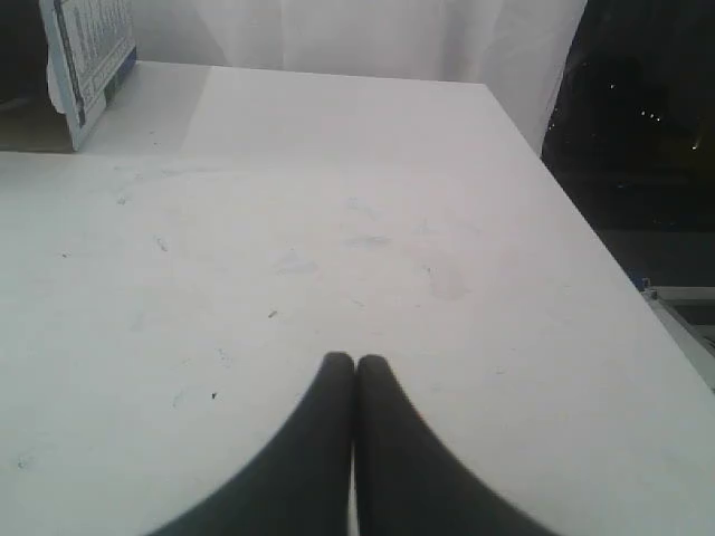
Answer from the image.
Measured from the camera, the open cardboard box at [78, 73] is 50 centimeters away.
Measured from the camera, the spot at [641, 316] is 36 centimeters away.
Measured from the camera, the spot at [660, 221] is 143 centimeters away.
